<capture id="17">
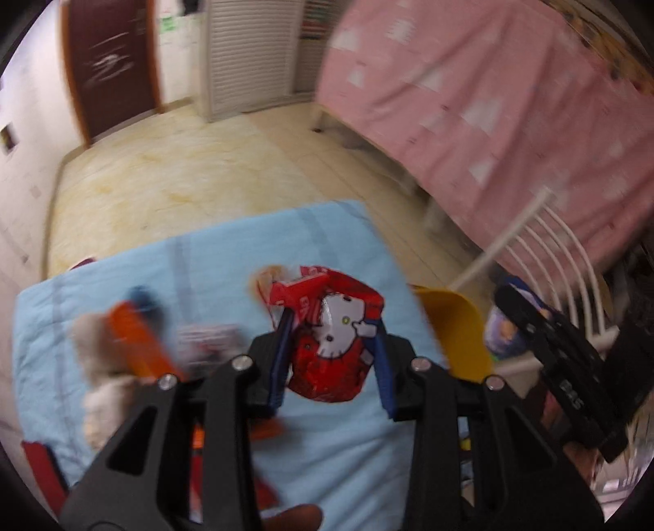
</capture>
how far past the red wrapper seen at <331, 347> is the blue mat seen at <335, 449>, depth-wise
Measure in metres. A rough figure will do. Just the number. 0.09
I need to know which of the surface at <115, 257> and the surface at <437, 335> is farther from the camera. surface at <437, 335>
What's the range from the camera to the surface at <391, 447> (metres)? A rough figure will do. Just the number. 0.18
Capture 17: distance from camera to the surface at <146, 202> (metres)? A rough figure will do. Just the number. 1.17
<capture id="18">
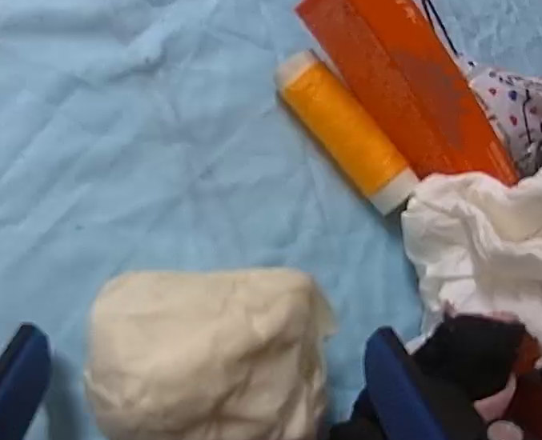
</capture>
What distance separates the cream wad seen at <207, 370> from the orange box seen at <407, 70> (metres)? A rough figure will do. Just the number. 0.10
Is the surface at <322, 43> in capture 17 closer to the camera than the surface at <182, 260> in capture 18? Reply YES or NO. NO.
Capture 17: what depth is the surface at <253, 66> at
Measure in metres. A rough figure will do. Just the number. 1.49
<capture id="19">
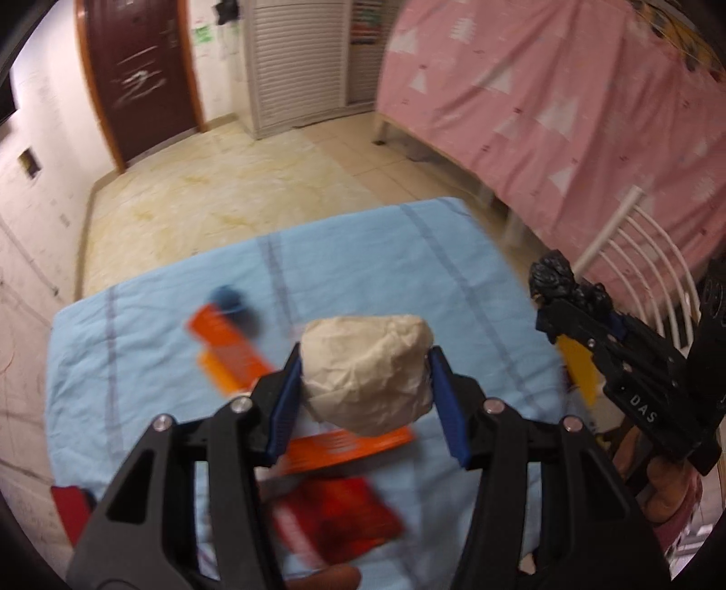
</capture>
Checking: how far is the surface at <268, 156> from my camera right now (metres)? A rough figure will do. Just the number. 1.65
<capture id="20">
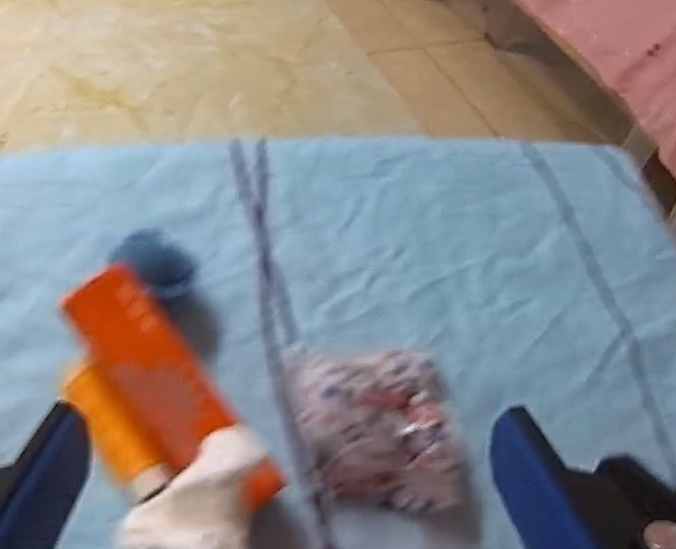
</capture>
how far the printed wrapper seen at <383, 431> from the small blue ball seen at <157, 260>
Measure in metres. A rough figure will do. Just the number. 0.10
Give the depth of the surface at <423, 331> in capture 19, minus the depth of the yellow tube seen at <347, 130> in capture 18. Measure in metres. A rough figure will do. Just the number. -0.04
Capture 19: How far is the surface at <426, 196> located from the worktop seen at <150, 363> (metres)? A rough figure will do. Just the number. 1.56
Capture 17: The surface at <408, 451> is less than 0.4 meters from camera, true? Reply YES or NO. YES.
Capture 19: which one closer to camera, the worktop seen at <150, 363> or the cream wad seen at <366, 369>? cream wad
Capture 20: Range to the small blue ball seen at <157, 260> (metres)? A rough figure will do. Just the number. 0.21
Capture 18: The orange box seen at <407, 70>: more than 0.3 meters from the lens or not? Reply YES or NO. NO.
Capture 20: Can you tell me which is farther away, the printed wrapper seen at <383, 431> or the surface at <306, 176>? surface at <306, 176>
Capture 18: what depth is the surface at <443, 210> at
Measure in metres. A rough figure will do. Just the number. 0.14
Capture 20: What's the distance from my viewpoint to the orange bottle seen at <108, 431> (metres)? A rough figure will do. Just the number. 0.19
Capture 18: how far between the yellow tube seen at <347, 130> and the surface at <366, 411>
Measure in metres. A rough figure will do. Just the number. 0.08
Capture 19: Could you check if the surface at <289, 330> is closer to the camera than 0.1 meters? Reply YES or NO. NO.
